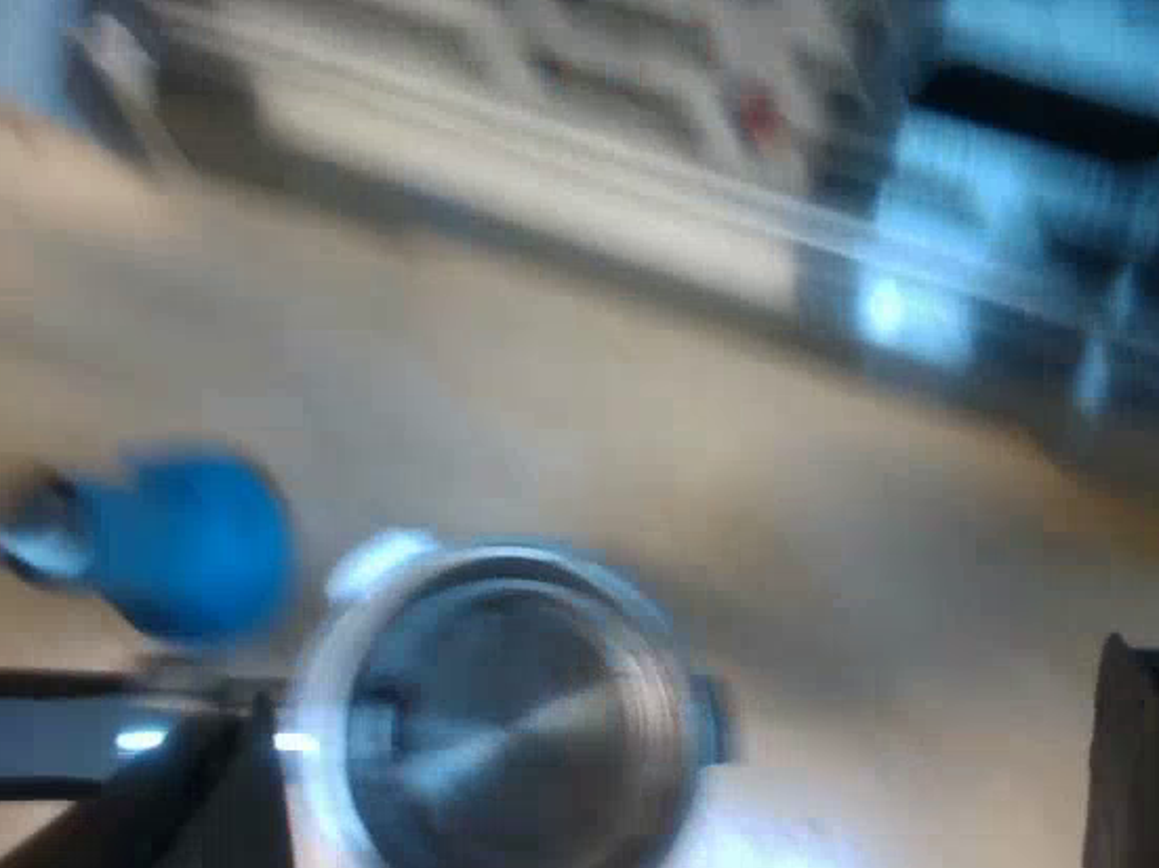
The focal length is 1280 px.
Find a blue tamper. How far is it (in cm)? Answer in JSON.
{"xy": [188, 545], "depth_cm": 30.6}
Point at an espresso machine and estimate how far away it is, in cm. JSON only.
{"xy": [1019, 183], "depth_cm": 26.0}
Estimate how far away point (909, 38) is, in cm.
26.5
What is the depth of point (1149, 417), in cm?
25.8
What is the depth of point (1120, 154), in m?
0.26
